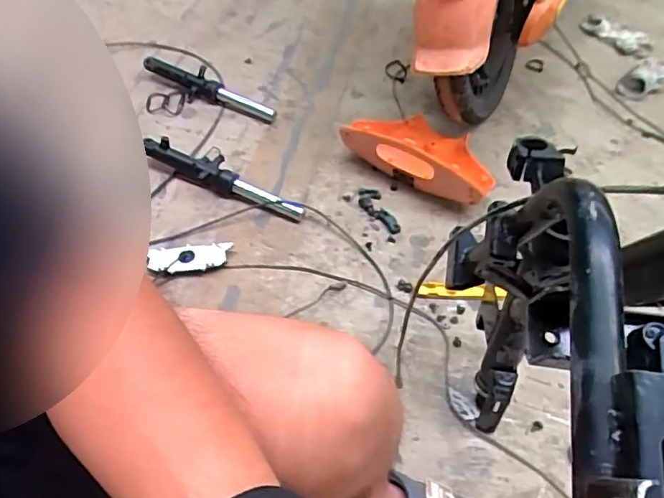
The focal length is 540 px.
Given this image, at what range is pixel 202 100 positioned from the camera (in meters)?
1.042

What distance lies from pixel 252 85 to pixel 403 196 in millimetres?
383

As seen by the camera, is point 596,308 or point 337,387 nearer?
point 596,308

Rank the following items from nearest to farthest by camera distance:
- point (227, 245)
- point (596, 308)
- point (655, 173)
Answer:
point (596, 308) < point (227, 245) < point (655, 173)

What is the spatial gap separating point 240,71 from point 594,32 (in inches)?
33.55

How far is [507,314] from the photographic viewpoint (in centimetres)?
61.5

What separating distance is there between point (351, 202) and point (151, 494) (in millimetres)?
763

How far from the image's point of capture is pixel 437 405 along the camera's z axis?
750mm

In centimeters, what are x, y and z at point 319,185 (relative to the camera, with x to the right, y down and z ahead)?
(-2.2, -11.3, 95.3)

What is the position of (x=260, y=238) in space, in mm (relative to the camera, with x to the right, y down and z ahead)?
(-120, -17, 896)

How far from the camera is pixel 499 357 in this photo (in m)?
0.663

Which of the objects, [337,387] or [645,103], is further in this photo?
[645,103]

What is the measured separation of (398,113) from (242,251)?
41.6cm

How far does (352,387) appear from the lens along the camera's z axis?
28.7 centimetres

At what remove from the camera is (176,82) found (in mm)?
1061

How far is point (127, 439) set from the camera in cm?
21.6

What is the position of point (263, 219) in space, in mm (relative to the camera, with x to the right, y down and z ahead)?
(-118, -50, 918)

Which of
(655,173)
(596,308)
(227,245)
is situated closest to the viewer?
(596,308)

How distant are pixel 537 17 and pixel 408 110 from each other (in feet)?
0.901

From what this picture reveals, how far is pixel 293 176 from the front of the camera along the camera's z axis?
3.213 ft

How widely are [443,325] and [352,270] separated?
16.5 cm

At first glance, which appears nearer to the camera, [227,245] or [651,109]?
[227,245]

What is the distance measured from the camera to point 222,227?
89.9cm
